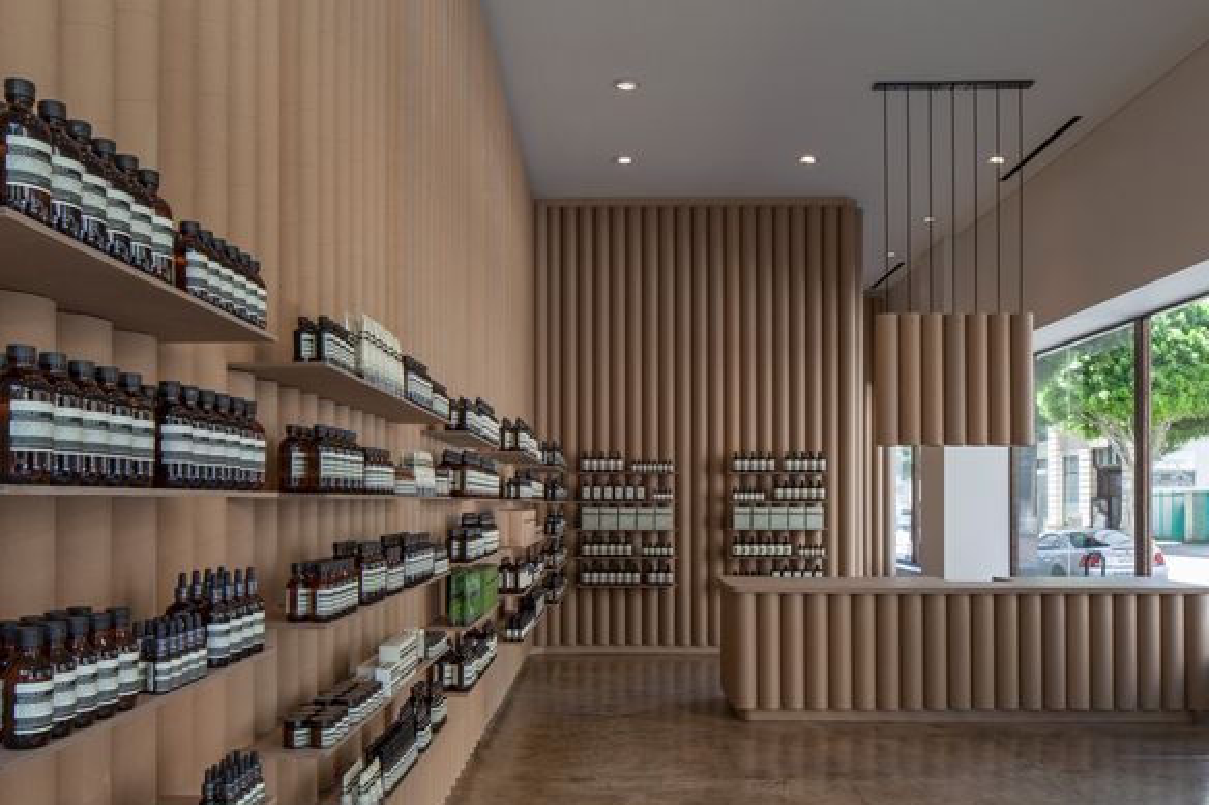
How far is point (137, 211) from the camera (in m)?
1.689
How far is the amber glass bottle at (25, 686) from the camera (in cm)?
131.7
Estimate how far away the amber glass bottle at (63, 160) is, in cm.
143.8
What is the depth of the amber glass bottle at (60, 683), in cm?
138.8
